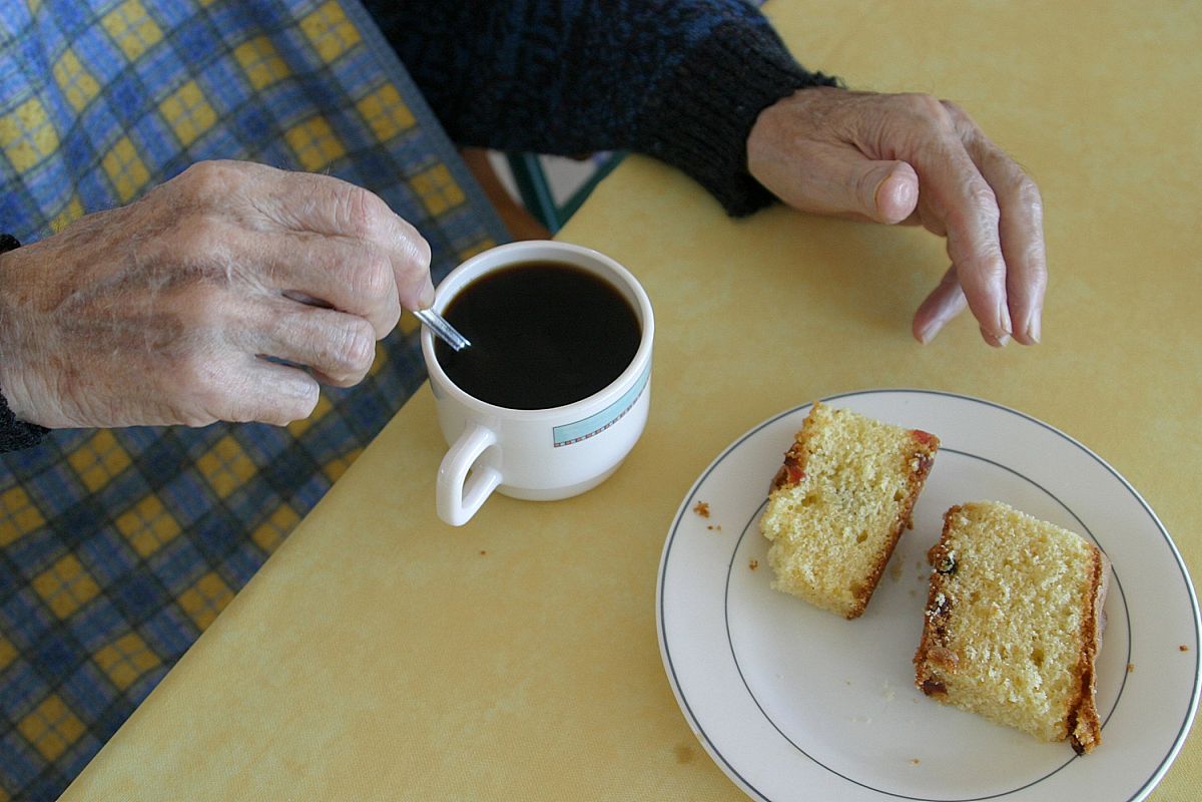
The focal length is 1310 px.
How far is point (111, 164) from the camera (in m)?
0.548
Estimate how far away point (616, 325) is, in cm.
46.5
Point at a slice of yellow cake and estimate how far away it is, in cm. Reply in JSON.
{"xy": [1015, 622], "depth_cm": 44.0}
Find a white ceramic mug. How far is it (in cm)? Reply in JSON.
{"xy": [537, 433], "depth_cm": 44.2}
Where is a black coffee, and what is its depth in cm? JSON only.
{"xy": [540, 336], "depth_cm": 46.6}
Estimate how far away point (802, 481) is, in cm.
47.0
